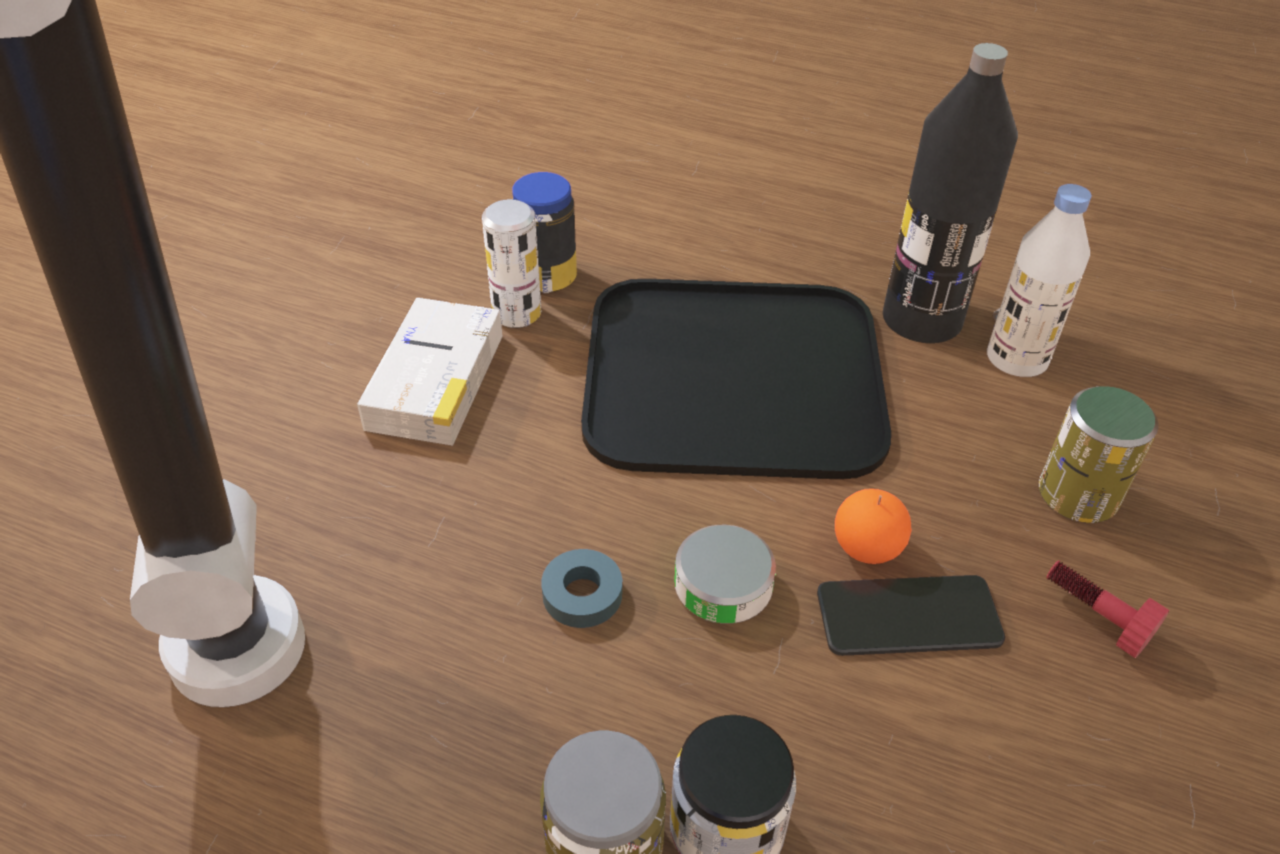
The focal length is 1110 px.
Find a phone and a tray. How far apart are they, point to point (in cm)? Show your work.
Phone: at (909, 615), depth ≈ 93.2 cm
Tray: at (735, 380), depth ≈ 113.7 cm
Difference across the image ≈ 24.4 cm
Depth difference = 113.7 - 93.2 = 20.5 cm
Total distance = √(difference across the image² + depth difference²) = √(24.4² + 20.5²) = 31.9 cm
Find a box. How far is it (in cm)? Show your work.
Position in the image: (431, 371)
Opposite edges: (387, 350), (476, 390)
Size in the image = √((476 - 387)² + (390 - 350)²) = 98 px
True size ≈ 10.1 cm
Depth = focal length · true size / size in the image = 1110 · 10.1 / 98 = 114.4 cm
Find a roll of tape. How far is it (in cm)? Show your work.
Position in the image: (586, 605)
Opposite edges: (542, 588), (621, 588)
Size in the image = 621 - 542 = 79 px
True size ≈ 6.7 cm
Depth = focal length · true size / size in the image = 1110 · 6.7 / 79 = 94.1 cm
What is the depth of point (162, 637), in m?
0.88
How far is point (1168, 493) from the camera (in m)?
1.04
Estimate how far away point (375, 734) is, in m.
0.86
